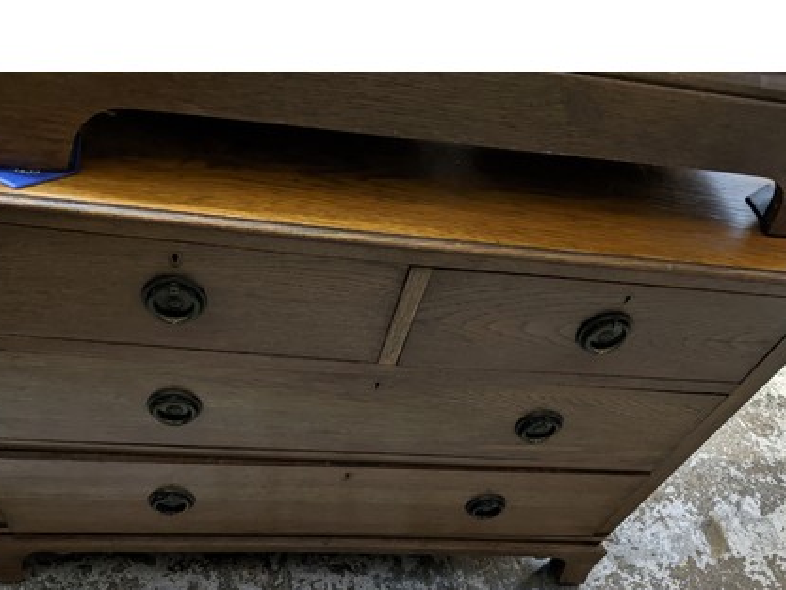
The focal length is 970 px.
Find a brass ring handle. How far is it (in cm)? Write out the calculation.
Pixel: (174, 298)
Edge pixels: (140, 293), (206, 304)
Apparent size = √((206 - 140)² + (304 - 293)²) = 67 px
Real size ≈ 7.4 cm
Distance = focal length · real size / apparent size = 970 · 7.4 / 67 = 107.1 cm
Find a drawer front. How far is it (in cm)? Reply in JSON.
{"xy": [317, 408], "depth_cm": 125.9}
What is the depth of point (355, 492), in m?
1.433
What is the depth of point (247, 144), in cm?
110.1
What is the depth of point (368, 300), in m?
1.108
